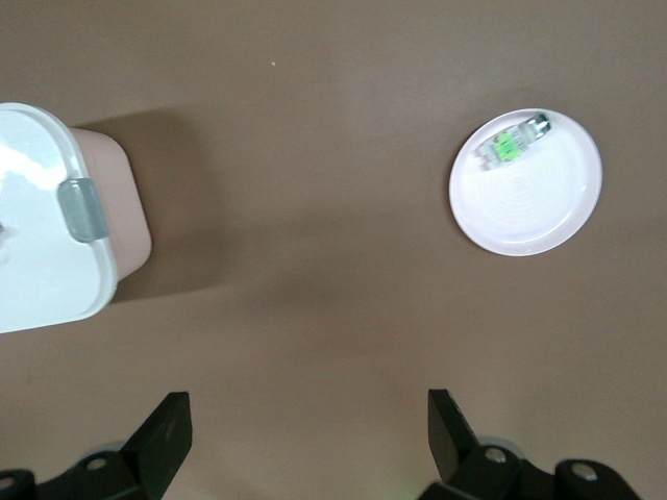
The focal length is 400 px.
Question: Give me the range from the camera to the surface at (565,478).
Answer: 94 mm

Question: What's the straight distance from the surface at (559,397) over to the surface at (8,224)?
Answer: 744 mm

Question: Let me know the depth of the surface at (175,81).
Answer: 527 mm

Question: how about the surface at (390,117), is it farther than 800 mm from the camera
(Y/N)
Answer: N

Question: Is the surface at (340,442) at less than 510 mm from the camera? (Y/N)
Answer: N

Question: In the actual world, the surface at (175,81) is how far from the surface at (619,431)?
Answer: 808 mm

Question: Along the viewing direction, how far away is the surface at (8,224)?
Answer: 430 mm

